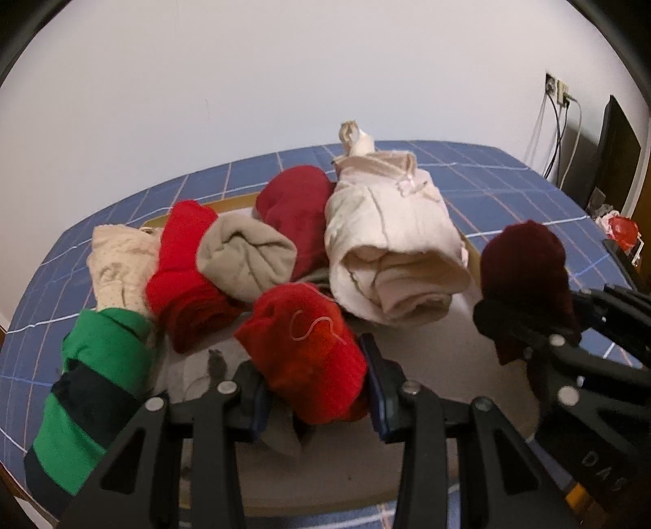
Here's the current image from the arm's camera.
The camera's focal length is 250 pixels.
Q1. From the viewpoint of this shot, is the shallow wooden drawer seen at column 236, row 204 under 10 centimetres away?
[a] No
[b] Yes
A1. [a] No

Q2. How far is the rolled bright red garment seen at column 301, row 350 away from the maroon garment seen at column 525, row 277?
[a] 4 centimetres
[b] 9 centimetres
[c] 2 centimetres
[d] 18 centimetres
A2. [b] 9 centimetres

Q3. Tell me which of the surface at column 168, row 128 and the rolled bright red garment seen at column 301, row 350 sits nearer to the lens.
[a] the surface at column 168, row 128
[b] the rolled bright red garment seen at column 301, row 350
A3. [b] the rolled bright red garment seen at column 301, row 350

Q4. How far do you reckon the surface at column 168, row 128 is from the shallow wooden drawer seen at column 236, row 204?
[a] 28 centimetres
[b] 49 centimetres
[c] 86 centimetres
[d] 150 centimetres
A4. [a] 28 centimetres

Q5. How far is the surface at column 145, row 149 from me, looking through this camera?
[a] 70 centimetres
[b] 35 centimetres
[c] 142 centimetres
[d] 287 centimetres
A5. [b] 35 centimetres

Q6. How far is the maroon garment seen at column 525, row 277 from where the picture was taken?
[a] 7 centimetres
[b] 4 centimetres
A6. [a] 7 centimetres

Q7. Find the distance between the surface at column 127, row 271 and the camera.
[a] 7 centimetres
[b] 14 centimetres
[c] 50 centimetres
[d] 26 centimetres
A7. [b] 14 centimetres

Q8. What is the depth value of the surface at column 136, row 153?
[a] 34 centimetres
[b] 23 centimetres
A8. [a] 34 centimetres

